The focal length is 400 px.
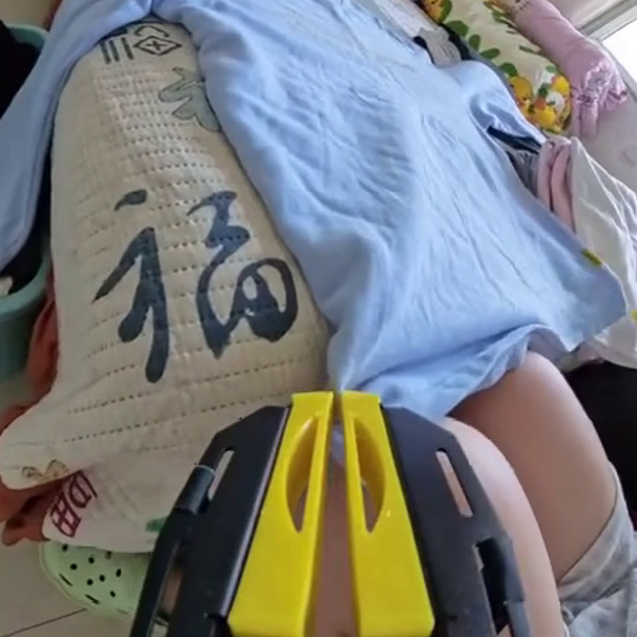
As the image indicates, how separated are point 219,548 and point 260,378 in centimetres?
12.0

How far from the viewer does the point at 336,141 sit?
0.291m

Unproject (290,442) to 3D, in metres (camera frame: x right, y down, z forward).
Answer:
(-0.007, 0.031, 0.097)

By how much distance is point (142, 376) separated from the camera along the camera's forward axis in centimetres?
17.0

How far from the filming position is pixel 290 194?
8.96 inches

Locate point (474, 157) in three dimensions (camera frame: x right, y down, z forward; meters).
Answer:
(0.218, -0.238, 0.530)

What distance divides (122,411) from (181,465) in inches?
1.61

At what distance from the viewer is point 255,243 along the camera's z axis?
0.689 feet

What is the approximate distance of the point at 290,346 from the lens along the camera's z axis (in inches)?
7.68

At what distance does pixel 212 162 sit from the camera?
0.228m

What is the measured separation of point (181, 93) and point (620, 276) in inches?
27.25

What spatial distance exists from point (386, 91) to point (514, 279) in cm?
25.7

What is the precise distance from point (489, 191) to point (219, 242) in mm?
430

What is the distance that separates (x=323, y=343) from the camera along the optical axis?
0.204 m

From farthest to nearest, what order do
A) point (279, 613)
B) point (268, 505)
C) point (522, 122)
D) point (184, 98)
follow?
point (522, 122)
point (184, 98)
point (268, 505)
point (279, 613)

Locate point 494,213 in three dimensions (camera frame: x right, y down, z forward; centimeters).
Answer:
(21.1, -13.3, 45.6)

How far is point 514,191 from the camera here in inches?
22.69

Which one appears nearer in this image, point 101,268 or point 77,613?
point 101,268

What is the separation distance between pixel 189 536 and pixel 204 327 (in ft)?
0.399

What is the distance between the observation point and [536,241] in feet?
1.733

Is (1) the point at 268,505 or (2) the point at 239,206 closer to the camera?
(1) the point at 268,505

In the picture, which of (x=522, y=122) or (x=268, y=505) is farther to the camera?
(x=522, y=122)

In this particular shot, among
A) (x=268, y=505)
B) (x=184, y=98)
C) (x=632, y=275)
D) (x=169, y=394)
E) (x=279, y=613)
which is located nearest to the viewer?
(x=279, y=613)
